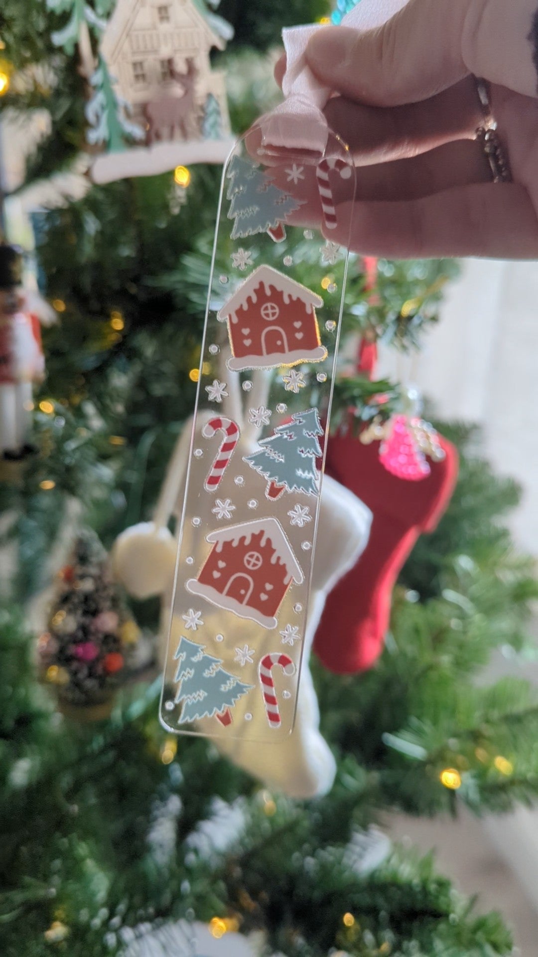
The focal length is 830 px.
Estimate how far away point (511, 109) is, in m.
0.19
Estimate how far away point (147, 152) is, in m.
0.24
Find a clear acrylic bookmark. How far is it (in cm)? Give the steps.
Pixel: (256, 442)
Opposite edges: (227, 734), (289, 155)
Size in pixels = √((289 - 227)² + (734 - 155)²) = 582 px
True size ≈ 13.4 cm
Depth = focal length × true size / size in pixels = 830 × 13.4 / 582 = 19.1 cm
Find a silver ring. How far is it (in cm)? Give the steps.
Pixel: (491, 138)
Opposite edges: (476, 77), (501, 182)
Size in pixels = √((501 - 476)² + (182 - 77)²) = 108 px
True size ≈ 2.6 cm
Depth = focal length × true size / size in pixels = 830 × 2.6 / 108 = 20.0 cm
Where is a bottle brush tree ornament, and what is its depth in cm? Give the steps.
Pixel: (87, 634)
Opposite edges: (83, 719), (91, 532)
Size in pixels = √((91 - 83)² + (719 - 532)²) = 187 px
True size ≈ 7.6 cm
Depth = focal length × true size / size in pixels = 830 × 7.6 / 187 = 33.7 cm
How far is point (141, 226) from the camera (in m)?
0.28
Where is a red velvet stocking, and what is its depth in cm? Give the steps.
Pixel: (383, 550)
Opposite edges: (342, 672), (440, 436)
Size in pixels = √((440 - 342)² + (672 - 436)²) = 256 px
True size ≈ 10.4 cm
Depth = focal length × true size / size in pixels = 830 × 10.4 / 256 = 33.7 cm
